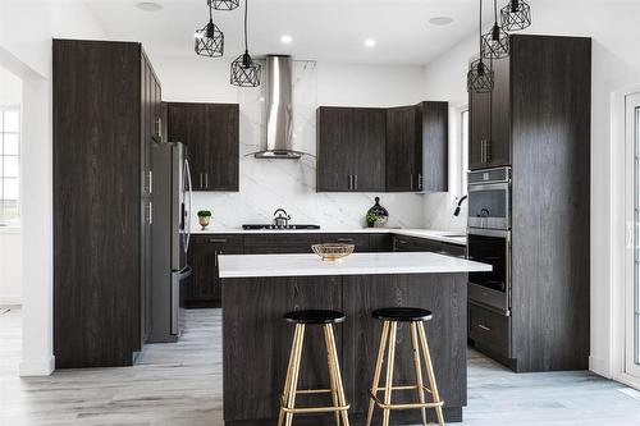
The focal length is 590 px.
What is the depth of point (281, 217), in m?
7.027
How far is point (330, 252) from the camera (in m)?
3.213
